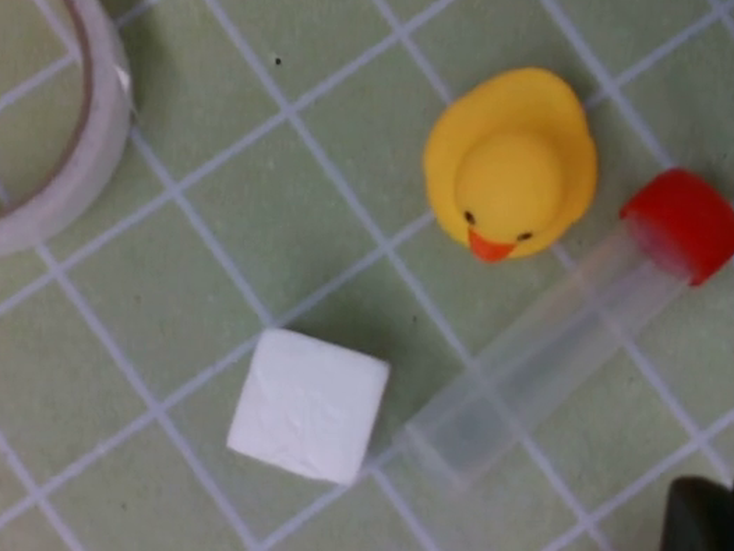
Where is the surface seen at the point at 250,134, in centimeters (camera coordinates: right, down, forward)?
(-3.6, -4.4, 26.6)

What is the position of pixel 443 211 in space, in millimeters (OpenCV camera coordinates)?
(22, -18, 241)

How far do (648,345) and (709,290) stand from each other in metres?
0.026

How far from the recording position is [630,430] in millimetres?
257

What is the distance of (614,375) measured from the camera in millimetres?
259

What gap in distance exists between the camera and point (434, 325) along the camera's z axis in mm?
259

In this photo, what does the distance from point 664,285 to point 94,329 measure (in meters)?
0.176

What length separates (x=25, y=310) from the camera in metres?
0.258

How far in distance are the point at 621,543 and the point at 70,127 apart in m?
0.211

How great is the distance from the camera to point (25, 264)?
260 millimetres

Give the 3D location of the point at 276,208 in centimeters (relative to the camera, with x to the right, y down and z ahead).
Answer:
(-2.8, -2.1, 26.3)

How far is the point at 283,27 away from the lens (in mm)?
270

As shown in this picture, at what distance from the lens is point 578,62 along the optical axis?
0.271 m

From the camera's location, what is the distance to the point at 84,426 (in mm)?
255

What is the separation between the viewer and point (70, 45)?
26.9cm

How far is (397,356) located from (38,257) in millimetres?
113

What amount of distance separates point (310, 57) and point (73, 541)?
16.4 centimetres
